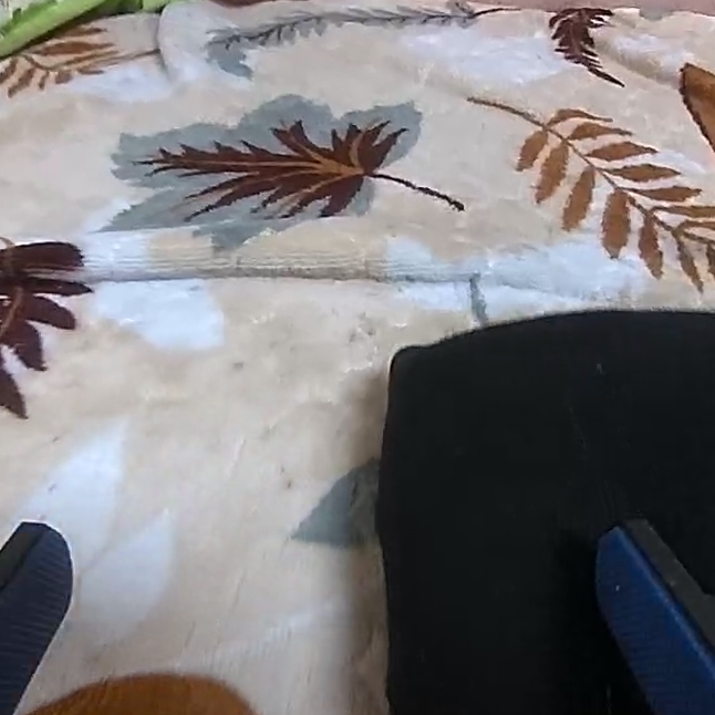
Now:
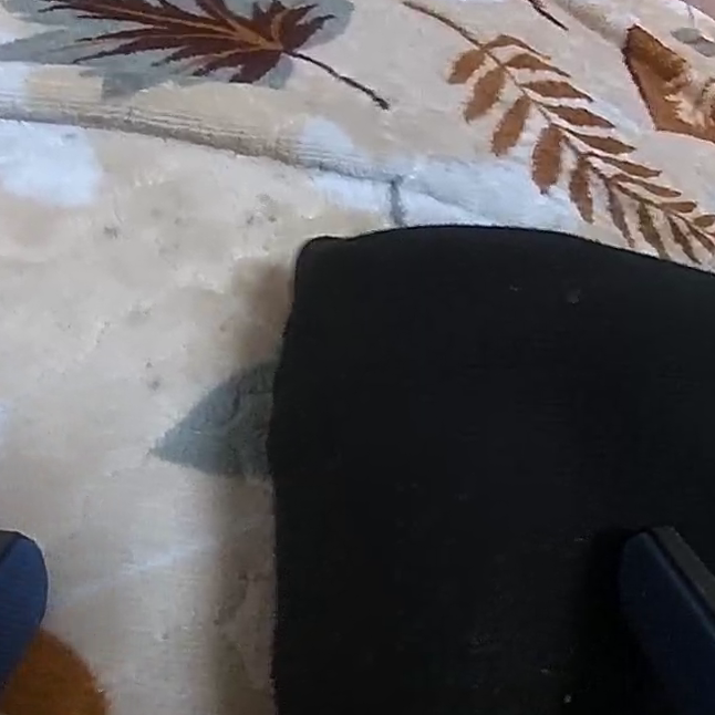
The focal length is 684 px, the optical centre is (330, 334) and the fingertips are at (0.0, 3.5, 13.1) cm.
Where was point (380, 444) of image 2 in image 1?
[466, 508]
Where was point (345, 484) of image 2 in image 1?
[441, 543]
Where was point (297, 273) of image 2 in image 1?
[390, 381]
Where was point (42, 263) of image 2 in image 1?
[185, 399]
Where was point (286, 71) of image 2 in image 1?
[369, 193]
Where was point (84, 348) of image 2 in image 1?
[228, 462]
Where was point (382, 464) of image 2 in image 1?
[469, 523]
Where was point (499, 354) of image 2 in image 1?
[562, 419]
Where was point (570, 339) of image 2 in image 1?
[623, 395]
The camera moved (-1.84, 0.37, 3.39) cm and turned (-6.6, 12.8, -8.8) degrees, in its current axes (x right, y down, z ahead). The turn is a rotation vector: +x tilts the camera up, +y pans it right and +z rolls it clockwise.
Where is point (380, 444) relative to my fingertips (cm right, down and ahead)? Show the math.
In image 1: (466, 508)
Lens distortion: small
Corrected for the turn = (466, 508) rotated by (6.6, -12.8, 8.8) degrees = (289, 431)
Shift in x = 289 − 380 = -91 px
Pixels from centre = 289 − 330 = -41 px
Depth = (focal length × move right − pixels from centre × move ahead) / shift = (684 × (-1.84) − (-41) × 3.39) / (-91) = (-1258.56 − (-138.99)) / (-91) = -1119.57 / (-91) = 12.3 cm
Right of the camera = (x − centre x) × depth / focal length = (380 − 330) × 12.3 / 684 = 0.9 cm
Down from the camera = (y − centre y) × depth / focal length = (444 − 334) × 12.3 / 684 = 2.0 cm
Offset = (right, down, depth) − fingertips = (0.9, 2.0, 12.3) − (0.0, 3.5, 13.1) = (0.9, -1.5, -0.8) cm
Between the fingers? maybe
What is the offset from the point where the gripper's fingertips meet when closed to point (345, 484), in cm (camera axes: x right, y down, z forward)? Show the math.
In image 1: (441, 543)
Lens distortion: small
Corrected for the turn = (441, 543) rotated by (6.6, -12.8, 8.8) degrees = (260, 461)
Shift in x = 260 − 345 = -85 px
Pixels from centre = 260 − 330 = -70 px
Depth = (focal length × move right − pixels from centre × move ahead) / shift = (684 × (-1.84) − (-70) × 3.39) / (-85) = (-1258.56 − (-237.3)) / (-85) = -1021.26 / (-85) = 12.0 cm
Right of the camera = (x − centre x) × depth / focal length = (345 − 330) × 12.0 / 684 = 0.3 cm
Down from the camera = (y − centre y) × depth / focal length = (484 − 334) × 12.0 / 684 = 2.6 cm
Offset = (right, down, depth) − fingertips = (0.3, 2.6, 12.0) − (0.0, 3.5, 13.1) = (0.3, -0.9, -1.1) cm
Between the fingers? maybe
